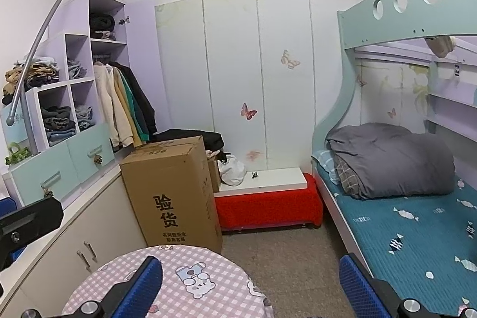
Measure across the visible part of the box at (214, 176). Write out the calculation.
Real span ≈ 25.8 cm
Endpoints: (210, 155), (218, 191)
Span in pixels = √((218 - 210)² + (191 - 155)²) = 37 px
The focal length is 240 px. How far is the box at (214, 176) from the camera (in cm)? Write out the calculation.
Depth = focal length · real span / span in pixels = 240 · 25.8 / 37 = 167.4 cm
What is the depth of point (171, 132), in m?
1.688
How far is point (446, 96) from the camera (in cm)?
133.6
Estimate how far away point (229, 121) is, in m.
1.789
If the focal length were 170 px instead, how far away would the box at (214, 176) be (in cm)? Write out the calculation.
Depth = focal length · real span / span in pixels = 170 · 25.8 / 37 = 118.5 cm
